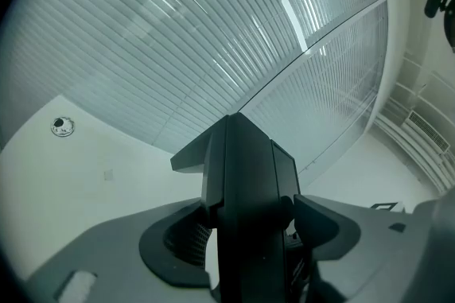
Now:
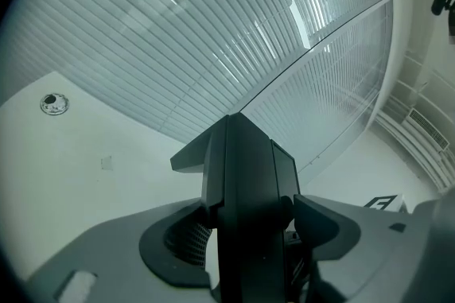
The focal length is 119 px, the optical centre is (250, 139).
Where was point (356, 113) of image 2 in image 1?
[354, 115]
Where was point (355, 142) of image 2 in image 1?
[354, 146]
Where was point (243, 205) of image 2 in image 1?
on the gripper
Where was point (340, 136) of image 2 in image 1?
[336, 141]
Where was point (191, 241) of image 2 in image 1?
on the gripper
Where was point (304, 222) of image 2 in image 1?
on the gripper
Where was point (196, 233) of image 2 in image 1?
on the gripper
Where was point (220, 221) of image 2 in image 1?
on the gripper
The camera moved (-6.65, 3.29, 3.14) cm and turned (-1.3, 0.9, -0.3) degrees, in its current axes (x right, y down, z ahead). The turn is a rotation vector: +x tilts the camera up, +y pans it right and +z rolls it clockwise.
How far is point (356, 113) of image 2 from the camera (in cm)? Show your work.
In image 1: (354, 115)
Lens distortion: too large to triangulate
Estimated depth: about 100.3 cm
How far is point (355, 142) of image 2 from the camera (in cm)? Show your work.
In image 1: (354, 146)
Lens distortion: too large to triangulate
Estimated depth: about 183.2 cm
